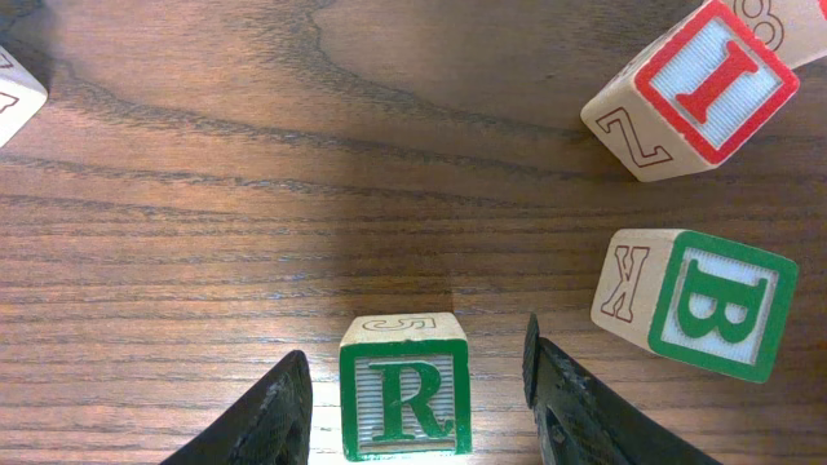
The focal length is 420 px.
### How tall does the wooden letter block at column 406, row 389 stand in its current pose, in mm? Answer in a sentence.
Its top is 31 mm up.

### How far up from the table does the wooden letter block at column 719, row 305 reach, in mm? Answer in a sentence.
It stands 32 mm high.

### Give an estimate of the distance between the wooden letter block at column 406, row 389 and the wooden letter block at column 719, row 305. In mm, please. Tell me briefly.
Somewhere around 75 mm.

